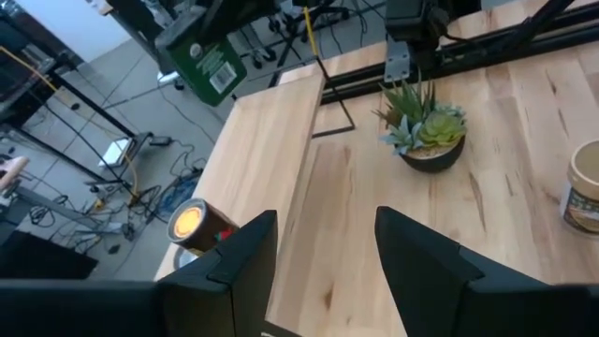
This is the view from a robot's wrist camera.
**When swapping the yellow lid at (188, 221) and the white-lidded spice jar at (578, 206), which object travels toward the right of the frame: the yellow lid or the white-lidded spice jar?
A. the yellow lid B. the white-lidded spice jar**
A

**Looking from the camera, where would a wedge on the yellow lid stop it from drifting sideways into the white-lidded spice jar, left or right?
A. right B. left**
A

